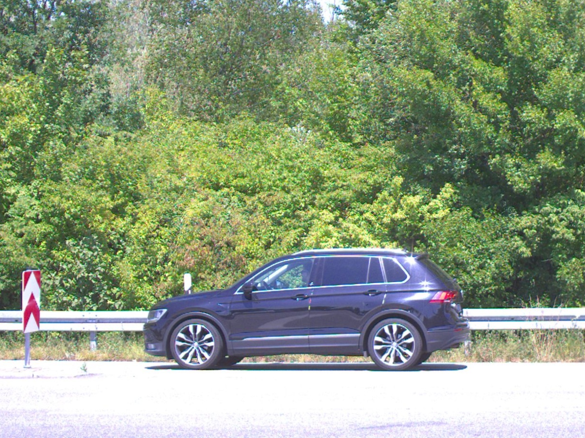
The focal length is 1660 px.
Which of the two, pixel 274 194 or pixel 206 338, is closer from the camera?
pixel 206 338

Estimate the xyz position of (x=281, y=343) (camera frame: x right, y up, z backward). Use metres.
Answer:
(-0.15, -1.67, -22.31)

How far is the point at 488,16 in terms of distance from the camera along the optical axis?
29043mm

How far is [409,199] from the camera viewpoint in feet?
87.9

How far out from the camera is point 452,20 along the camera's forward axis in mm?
27087

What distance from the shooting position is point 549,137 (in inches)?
1047

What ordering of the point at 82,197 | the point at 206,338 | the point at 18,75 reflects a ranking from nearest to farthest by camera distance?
1. the point at 206,338
2. the point at 82,197
3. the point at 18,75

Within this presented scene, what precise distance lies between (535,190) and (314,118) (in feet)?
37.8

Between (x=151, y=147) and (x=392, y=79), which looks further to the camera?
(x=151, y=147)

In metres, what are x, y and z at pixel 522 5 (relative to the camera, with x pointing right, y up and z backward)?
(3.70, 3.42, -26.50)

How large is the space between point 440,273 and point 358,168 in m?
7.77

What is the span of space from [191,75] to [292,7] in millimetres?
4505

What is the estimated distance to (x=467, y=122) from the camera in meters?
27.2

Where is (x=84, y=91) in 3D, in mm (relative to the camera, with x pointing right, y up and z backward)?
(-3752, 2299, -30074)

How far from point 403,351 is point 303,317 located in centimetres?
141

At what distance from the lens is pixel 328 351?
22.1 m

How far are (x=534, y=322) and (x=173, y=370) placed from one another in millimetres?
5953

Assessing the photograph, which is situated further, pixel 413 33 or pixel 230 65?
pixel 230 65

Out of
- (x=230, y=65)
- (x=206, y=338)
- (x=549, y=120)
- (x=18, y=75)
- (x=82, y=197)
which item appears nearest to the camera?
(x=206, y=338)

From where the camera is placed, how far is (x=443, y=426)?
13362 mm

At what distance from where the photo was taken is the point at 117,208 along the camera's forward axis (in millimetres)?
28432

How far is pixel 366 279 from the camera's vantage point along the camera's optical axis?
22.3m

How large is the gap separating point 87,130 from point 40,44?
7.30 ft
